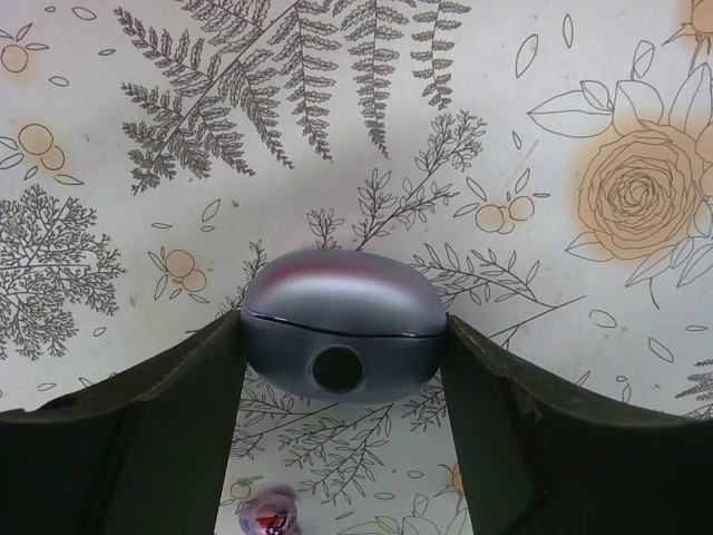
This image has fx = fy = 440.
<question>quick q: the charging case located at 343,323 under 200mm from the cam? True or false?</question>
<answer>true</answer>
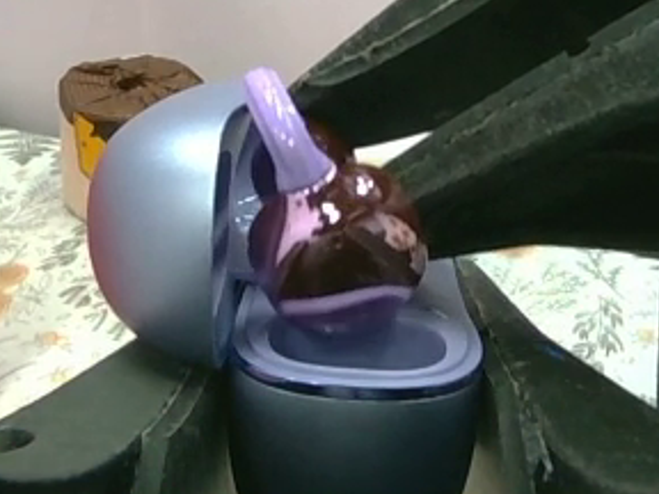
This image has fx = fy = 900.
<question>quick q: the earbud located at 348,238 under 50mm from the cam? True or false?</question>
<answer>false</answer>
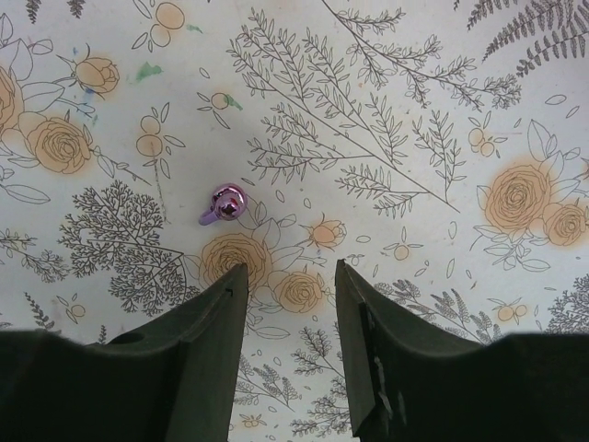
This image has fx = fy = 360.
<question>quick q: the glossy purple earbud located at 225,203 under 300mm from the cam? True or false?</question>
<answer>true</answer>
